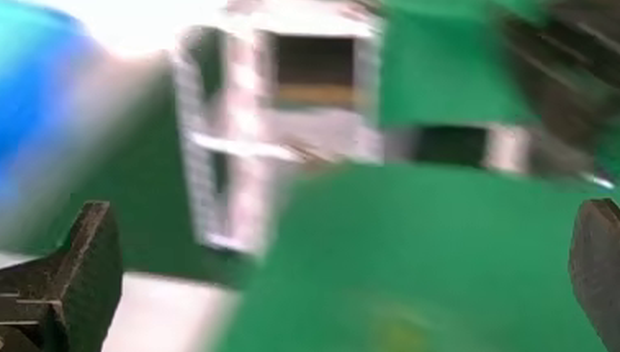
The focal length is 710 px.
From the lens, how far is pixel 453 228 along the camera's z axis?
71.1cm

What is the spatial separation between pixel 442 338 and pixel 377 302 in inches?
2.66

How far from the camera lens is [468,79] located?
4.132ft

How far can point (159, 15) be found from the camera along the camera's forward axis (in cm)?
53.9

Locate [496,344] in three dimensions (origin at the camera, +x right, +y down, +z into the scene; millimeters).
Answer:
(152, 138, 585)

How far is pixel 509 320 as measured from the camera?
1.992ft

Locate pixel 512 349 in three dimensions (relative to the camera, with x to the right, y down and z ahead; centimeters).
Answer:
(16.4, 14.1, 58.0)

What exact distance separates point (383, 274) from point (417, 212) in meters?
0.104

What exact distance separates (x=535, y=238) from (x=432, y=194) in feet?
0.389

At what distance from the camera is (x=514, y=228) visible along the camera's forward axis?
2.325 ft

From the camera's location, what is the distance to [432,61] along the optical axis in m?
1.254

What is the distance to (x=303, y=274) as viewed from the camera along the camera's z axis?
2.169ft

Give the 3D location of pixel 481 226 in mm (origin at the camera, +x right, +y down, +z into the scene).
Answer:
(171, 51, 714)

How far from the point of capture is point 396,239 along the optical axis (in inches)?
27.58

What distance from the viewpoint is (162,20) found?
53.3cm
